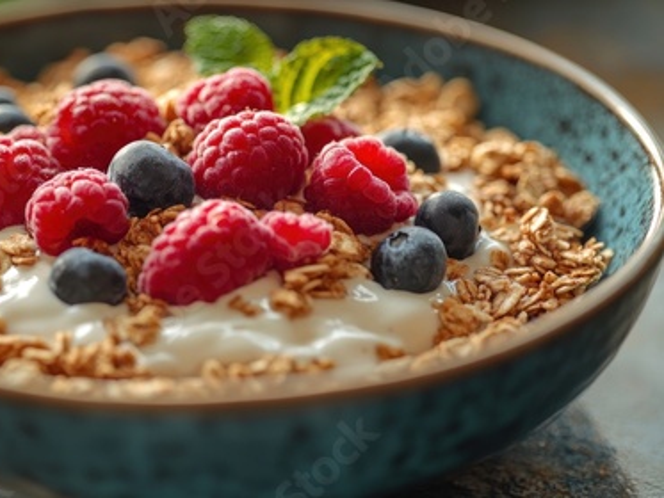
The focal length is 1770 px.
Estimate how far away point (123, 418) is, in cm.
26.5
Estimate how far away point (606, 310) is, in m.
0.289
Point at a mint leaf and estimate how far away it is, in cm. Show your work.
Pixel: (321, 77)
Opposite edges: (275, 104), (369, 50)
Size in pixels = √((369 - 275)² + (104 - 50)²) = 108 px
True size ≈ 2.2 cm
Distance = focal length × true size / size in pixels = 1770 × 2.2 / 108 = 36.1 cm
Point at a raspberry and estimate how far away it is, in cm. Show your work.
Pixel: (205, 253)
Opposite edges: (139, 285), (264, 226)
Size in pixels = √((264 - 139)² + (285 - 226)²) = 138 px
True size ≈ 2.3 cm
Distance = focal length × true size / size in pixels = 1770 × 2.3 / 138 = 29.5 cm
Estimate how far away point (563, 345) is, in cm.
28.3
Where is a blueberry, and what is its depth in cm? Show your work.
Pixel: (152, 176)
Opposite edges: (111, 160), (193, 196)
Size in pixels = √((193 - 111)² + (196 - 160)²) = 90 px
True size ≈ 1.6 cm
Distance = focal length × true size / size in pixels = 1770 × 1.6 / 90 = 31.5 cm
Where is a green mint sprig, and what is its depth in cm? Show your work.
Pixel: (287, 73)
Opposite edges: (187, 38), (360, 84)
Size in pixels = √((360 - 187)² + (84 - 38)²) = 179 px
True size ≈ 3.7 cm
Distance = focal length × true size / size in pixels = 1770 × 3.7 / 179 = 36.6 cm
